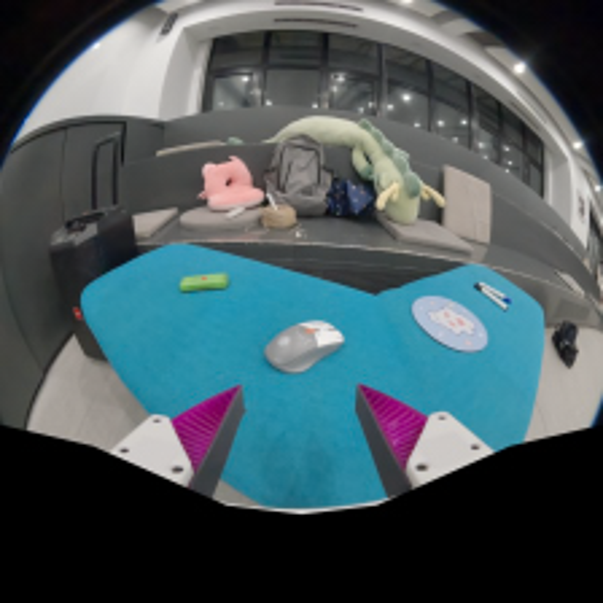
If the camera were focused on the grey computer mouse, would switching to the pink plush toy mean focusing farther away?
yes
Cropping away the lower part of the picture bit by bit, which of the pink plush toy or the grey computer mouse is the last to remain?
the pink plush toy
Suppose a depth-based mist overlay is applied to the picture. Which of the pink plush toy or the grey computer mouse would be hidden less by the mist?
the grey computer mouse
